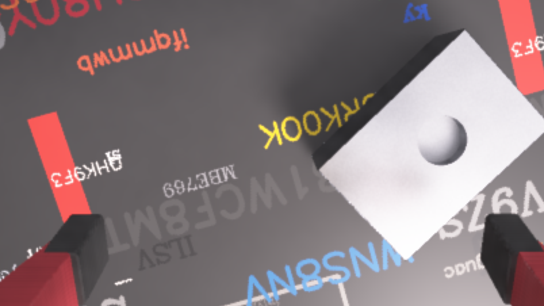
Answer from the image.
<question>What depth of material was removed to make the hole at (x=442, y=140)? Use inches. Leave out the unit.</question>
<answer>0.3</answer>
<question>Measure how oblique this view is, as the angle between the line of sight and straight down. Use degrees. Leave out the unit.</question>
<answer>7</answer>
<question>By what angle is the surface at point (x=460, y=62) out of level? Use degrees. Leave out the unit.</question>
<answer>0</answer>
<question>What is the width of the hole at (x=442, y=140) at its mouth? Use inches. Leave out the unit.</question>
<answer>0.7</answer>
